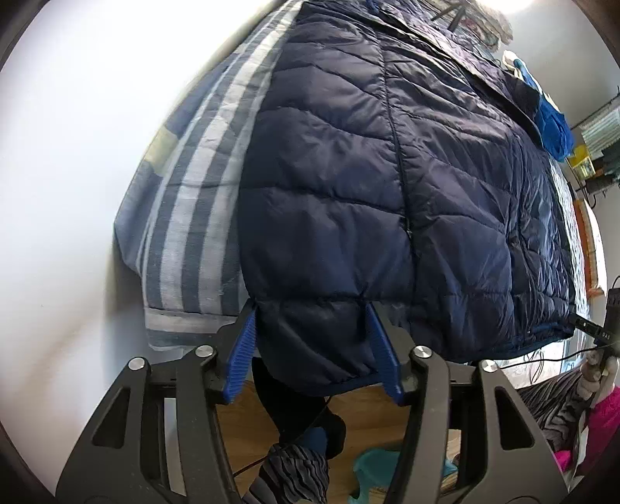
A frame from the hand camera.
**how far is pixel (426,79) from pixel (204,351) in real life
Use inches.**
approx. 12.5 in

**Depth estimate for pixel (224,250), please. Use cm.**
approx. 12.7 cm

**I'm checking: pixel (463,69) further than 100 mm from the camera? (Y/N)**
Y

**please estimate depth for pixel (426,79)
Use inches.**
approx. 8.0 in

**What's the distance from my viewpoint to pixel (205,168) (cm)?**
approx. 12.9 cm

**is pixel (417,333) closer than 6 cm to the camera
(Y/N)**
N

